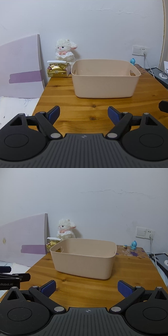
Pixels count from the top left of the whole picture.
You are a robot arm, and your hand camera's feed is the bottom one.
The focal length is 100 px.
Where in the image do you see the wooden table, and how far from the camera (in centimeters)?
(75, 286), 37.7 centimeters

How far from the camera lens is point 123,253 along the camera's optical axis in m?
0.638

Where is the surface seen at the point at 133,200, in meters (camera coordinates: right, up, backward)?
(0.384, 0.412, -0.613)

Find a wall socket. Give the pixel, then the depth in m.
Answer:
(144, 232), 0.684 m

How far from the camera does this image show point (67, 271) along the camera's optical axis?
16.95 inches

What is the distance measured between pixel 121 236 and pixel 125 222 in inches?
4.88

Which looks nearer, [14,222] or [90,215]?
[90,215]

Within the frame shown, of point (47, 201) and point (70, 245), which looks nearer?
point (70, 245)

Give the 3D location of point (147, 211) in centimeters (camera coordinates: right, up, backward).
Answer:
(51.3, 34.6, -61.0)

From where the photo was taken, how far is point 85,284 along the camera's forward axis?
388mm

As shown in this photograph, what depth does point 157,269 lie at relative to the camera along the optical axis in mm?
526

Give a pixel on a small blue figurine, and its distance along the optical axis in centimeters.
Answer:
(134, 245), 68.0 centimeters

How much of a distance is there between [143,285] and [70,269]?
0.333 m

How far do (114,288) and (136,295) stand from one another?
31.2cm

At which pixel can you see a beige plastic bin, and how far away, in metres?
(83,261), 0.371 metres

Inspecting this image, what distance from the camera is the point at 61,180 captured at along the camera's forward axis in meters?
0.666

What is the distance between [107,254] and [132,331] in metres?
0.519

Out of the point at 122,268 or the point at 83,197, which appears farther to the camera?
the point at 83,197

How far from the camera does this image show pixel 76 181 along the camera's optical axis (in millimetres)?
650

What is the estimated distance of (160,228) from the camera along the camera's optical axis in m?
0.630

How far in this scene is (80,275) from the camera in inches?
16.54
